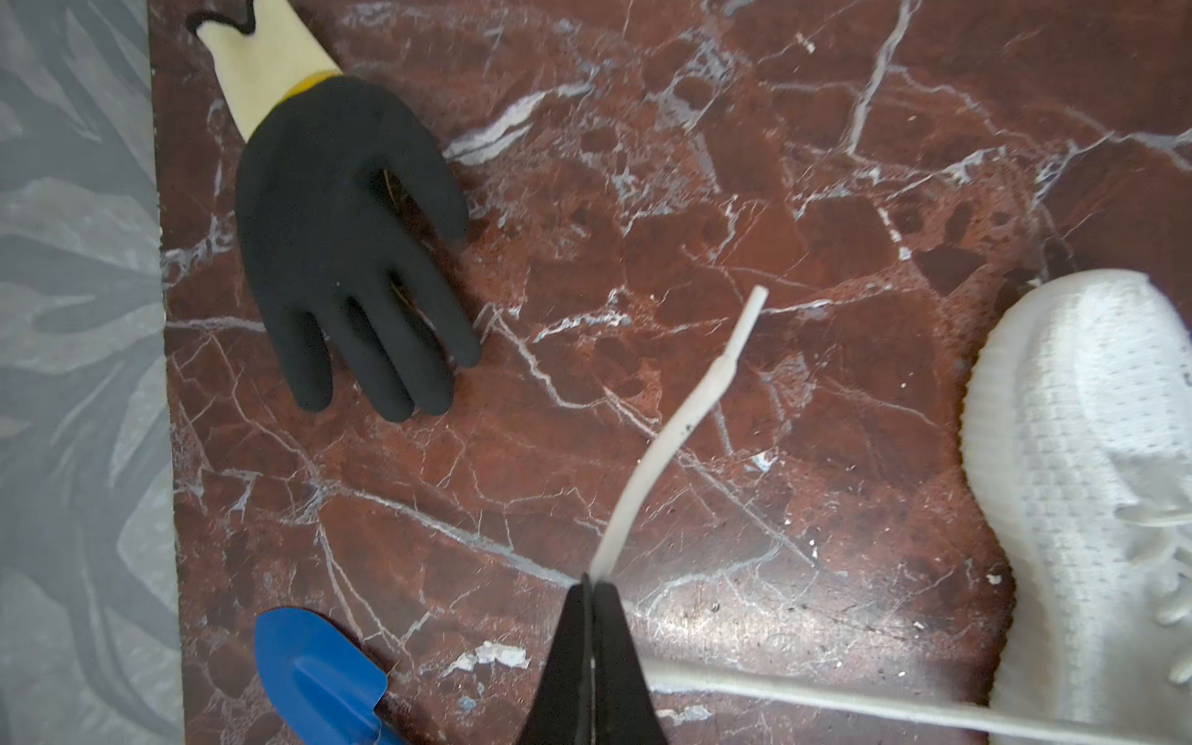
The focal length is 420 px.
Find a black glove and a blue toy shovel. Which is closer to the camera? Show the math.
Black glove: at (329, 246), depth ≈ 21.8 cm
Blue toy shovel: at (325, 684), depth ≈ 25.4 cm
Depths: 21.8 < 25.4
Answer: black glove
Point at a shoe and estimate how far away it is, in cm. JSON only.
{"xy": [1078, 401], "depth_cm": 17.0}
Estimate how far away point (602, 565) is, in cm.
10.6
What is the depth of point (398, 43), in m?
0.24
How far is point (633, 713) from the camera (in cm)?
6.1
